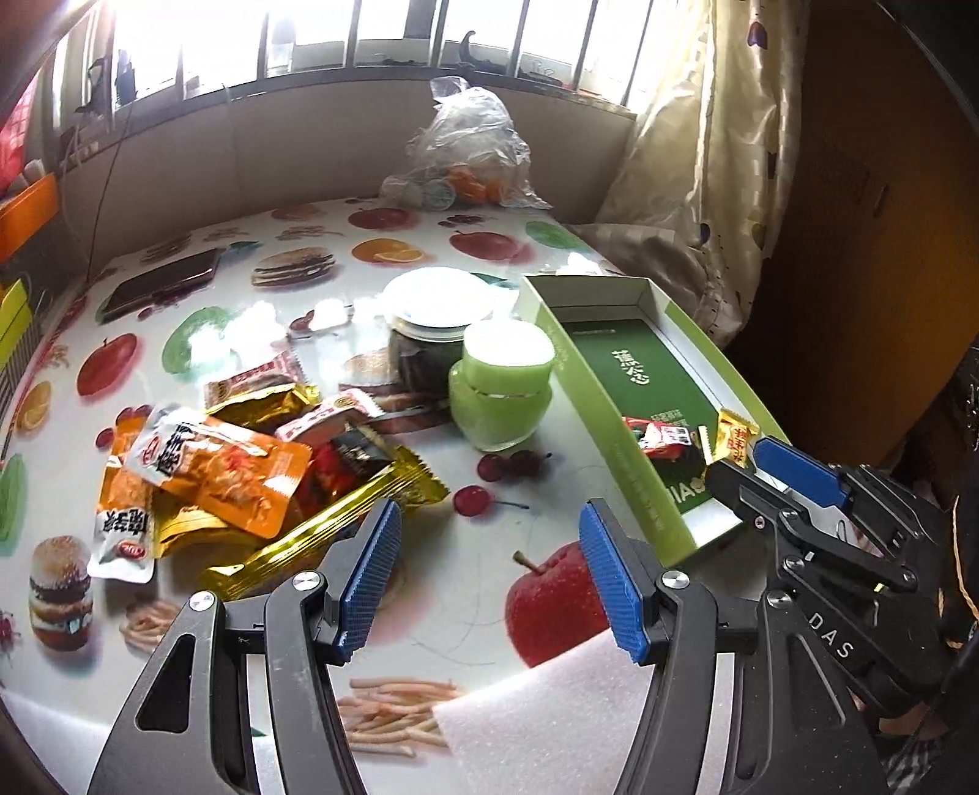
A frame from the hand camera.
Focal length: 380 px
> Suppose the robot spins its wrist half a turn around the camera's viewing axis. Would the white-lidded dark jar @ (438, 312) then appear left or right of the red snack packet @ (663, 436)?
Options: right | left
right
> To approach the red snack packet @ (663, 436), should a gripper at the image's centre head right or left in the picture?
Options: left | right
right
